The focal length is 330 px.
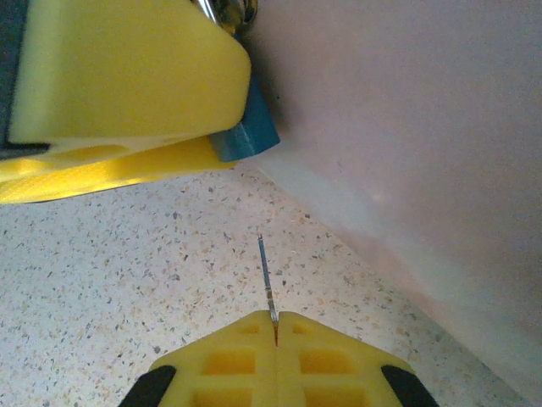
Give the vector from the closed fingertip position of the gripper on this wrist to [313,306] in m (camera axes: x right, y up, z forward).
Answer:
(0.017, -0.010, 0.055)

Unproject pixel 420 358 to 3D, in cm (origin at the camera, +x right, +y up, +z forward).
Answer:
(5.7, -5.8, 12.6)

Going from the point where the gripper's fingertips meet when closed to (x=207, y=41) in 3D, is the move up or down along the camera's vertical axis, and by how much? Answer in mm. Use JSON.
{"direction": "up", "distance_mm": 63}

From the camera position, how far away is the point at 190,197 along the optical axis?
0.20 m

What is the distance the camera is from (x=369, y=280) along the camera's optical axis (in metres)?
0.14

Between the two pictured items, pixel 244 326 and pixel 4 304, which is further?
pixel 4 304

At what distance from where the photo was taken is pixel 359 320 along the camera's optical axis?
0.457 ft

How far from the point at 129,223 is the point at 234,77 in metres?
0.17

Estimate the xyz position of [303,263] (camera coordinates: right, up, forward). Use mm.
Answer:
(15, -27, 159)

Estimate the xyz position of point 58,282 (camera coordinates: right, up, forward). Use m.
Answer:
(-0.136, -0.048, 0.210)

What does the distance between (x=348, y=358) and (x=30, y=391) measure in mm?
200

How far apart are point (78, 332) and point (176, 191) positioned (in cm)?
9.8

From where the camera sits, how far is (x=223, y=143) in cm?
7.8

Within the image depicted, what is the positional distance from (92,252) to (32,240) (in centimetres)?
6.4

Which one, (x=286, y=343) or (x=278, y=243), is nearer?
(x=286, y=343)

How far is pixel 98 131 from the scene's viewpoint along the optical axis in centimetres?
4.6

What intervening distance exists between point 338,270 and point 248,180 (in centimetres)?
7.4

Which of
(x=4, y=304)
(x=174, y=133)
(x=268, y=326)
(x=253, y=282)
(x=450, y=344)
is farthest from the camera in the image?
(x=4, y=304)

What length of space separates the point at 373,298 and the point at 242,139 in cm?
10.0

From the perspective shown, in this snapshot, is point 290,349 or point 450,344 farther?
point 450,344

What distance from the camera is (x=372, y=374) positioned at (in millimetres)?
61

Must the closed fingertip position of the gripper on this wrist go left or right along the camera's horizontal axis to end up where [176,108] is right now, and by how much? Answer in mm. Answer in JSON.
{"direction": "left", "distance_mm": 17}

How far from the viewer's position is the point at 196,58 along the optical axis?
5.6cm

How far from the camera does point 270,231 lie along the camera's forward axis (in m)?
0.17

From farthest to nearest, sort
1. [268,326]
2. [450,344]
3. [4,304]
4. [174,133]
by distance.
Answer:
[4,304], [450,344], [268,326], [174,133]

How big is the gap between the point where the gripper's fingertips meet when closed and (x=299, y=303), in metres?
0.06

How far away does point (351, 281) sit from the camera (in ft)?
0.48
